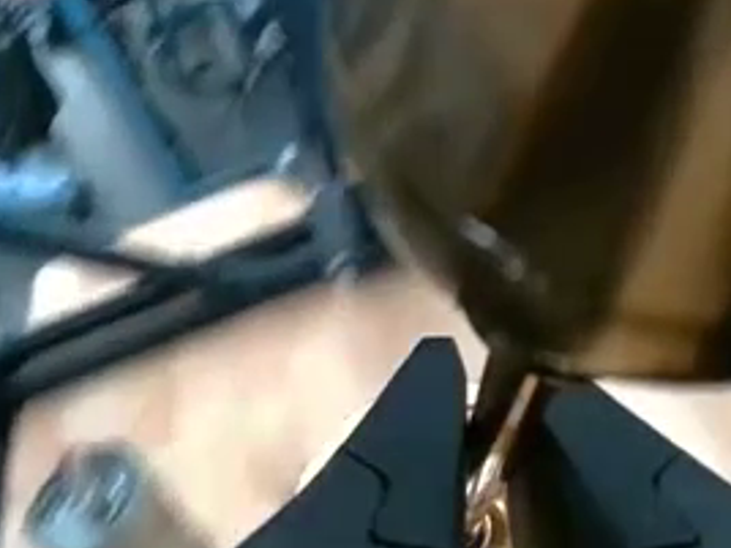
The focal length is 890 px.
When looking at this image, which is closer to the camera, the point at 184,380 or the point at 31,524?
the point at 31,524

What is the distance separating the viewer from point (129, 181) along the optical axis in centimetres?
272.8

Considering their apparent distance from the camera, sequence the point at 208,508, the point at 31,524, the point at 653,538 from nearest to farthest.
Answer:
the point at 653,538
the point at 31,524
the point at 208,508

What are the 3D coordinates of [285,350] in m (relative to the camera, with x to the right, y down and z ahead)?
(-0.062, 0.059, 0.700)

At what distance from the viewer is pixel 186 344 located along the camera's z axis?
745 mm

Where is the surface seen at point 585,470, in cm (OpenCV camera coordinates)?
(1.8, 1.6, 7.2)

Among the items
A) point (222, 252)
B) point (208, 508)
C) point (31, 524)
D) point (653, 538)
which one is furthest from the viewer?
point (222, 252)

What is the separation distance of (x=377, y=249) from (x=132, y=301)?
222 millimetres

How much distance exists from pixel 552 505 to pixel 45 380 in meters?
0.74

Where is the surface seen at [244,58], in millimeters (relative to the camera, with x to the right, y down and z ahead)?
(-367, -657, 2680)

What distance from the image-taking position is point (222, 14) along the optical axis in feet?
9.83

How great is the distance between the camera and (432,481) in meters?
0.07

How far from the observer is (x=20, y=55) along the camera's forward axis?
2048mm

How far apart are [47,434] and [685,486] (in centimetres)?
71.7

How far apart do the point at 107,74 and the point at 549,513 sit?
198.4 cm

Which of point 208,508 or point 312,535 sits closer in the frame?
point 312,535

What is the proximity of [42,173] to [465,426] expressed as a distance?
115.03 inches

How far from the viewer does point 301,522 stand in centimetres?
6.4

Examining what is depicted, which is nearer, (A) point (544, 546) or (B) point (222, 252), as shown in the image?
(A) point (544, 546)

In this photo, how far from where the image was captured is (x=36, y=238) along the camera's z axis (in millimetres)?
671

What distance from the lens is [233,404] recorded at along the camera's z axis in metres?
0.68

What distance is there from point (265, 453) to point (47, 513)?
15.3 cm

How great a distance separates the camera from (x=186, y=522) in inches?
22.72
